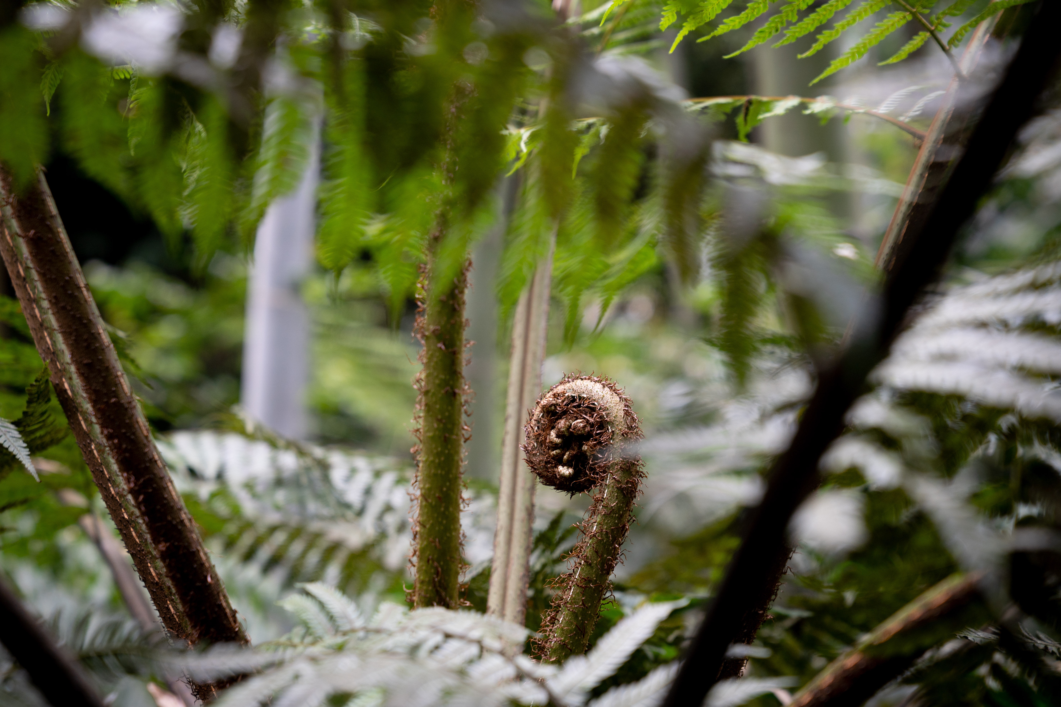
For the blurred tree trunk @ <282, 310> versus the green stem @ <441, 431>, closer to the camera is the green stem.
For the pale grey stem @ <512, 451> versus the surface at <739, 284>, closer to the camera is the surface at <739, 284>.
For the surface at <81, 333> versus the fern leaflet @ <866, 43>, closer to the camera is the surface at <81, 333>.
